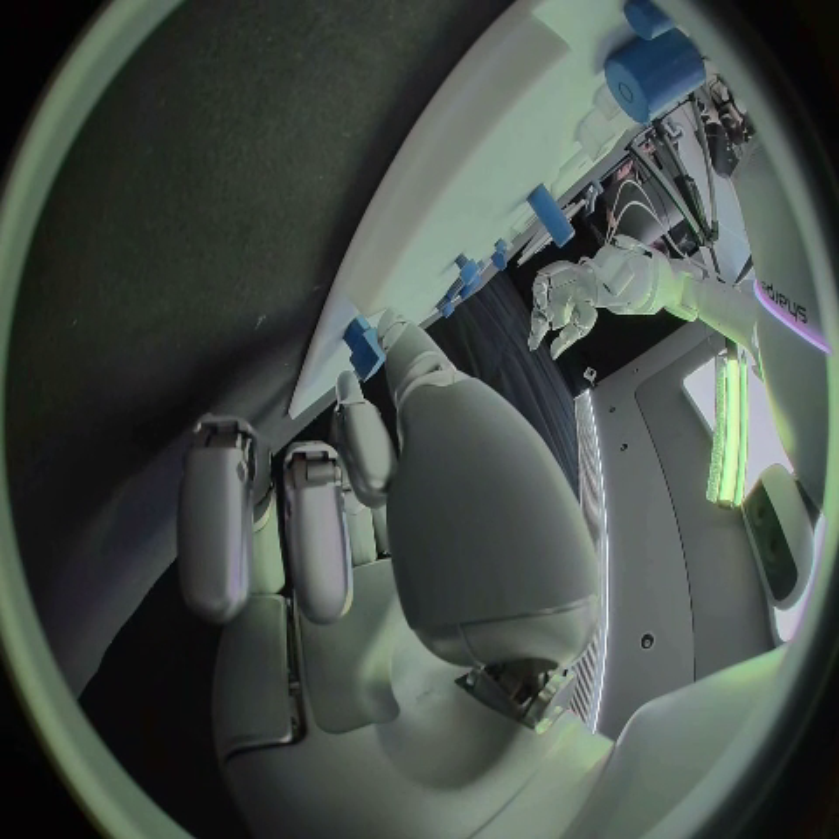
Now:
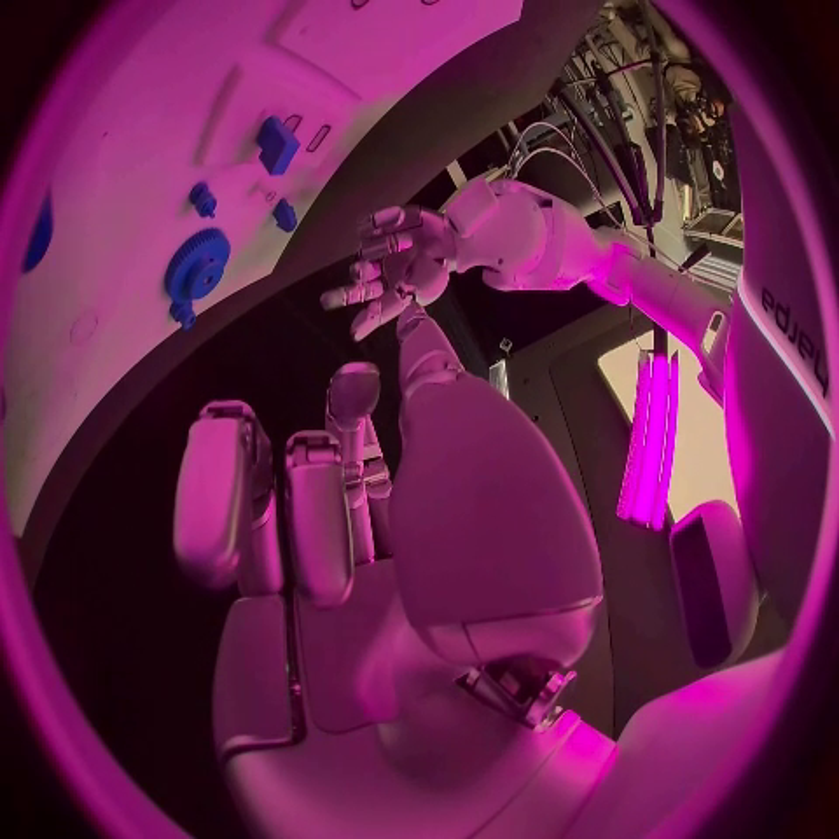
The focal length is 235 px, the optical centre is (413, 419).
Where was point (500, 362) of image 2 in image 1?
[585, 392]
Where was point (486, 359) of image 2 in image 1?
[571, 390]
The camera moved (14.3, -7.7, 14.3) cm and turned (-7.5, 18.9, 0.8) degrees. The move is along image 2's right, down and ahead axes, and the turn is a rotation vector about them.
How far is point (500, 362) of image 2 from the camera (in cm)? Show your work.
Match in image 1: (585, 392)
Lens distortion: too large to triangulate
Estimated depth: about 291.3 cm
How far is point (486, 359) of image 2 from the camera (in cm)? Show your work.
Match in image 1: (571, 390)
Lens distortion: too large to triangulate
Estimated depth: about 295.2 cm
